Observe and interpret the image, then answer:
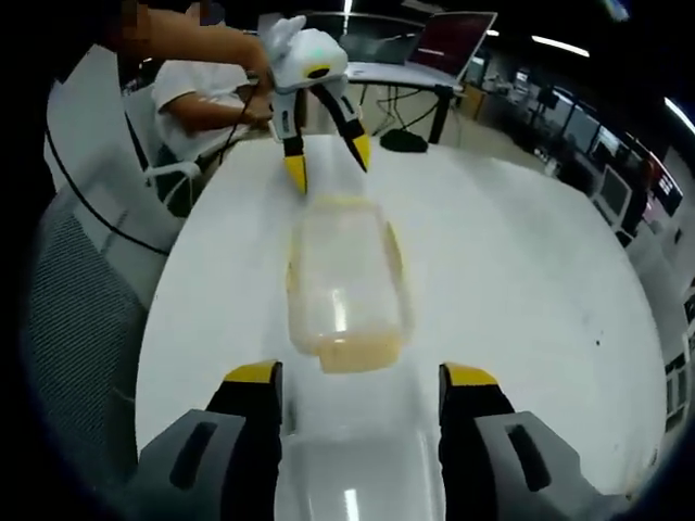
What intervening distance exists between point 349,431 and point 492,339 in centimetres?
15.8

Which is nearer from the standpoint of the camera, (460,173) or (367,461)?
(367,461)

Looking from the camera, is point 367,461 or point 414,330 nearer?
point 367,461

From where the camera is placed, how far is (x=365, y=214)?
0.913 ft

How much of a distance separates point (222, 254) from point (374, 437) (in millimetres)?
233

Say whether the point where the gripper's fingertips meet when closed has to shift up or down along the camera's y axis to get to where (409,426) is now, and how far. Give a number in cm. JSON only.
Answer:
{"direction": "down", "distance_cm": 7.1}

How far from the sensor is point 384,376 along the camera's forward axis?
16.8 cm

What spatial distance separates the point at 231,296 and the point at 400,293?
162mm

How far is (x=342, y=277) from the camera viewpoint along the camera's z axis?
0.220 m

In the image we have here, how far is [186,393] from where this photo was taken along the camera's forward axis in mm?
134

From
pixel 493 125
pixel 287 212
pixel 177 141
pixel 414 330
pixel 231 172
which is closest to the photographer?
pixel 414 330

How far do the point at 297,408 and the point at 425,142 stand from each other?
1.573 feet

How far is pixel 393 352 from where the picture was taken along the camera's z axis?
179mm

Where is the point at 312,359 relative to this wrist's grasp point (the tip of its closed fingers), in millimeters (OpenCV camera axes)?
(-47, 22, 44)

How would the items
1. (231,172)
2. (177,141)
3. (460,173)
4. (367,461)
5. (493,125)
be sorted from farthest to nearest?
1. (493,125)
2. (177,141)
3. (460,173)
4. (231,172)
5. (367,461)

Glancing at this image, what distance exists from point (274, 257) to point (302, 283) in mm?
46

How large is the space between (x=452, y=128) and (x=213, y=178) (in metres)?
3.415

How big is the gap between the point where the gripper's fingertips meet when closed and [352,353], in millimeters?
52

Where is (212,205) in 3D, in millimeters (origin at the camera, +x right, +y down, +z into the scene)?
(-205, -82, 274)

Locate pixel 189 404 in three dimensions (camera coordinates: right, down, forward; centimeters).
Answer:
(-14.2, 12.0, 12.9)

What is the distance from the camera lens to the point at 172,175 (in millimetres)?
491

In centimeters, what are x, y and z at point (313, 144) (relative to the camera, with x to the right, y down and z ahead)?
(-8.3, -22.8, 39.6)

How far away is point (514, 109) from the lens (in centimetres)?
288.9

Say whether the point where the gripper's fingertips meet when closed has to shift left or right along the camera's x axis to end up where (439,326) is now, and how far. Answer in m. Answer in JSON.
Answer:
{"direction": "right", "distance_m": 0.065}

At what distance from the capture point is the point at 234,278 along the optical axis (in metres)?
0.209

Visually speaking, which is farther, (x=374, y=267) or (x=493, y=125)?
(x=493, y=125)

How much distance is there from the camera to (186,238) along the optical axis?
23.5 cm
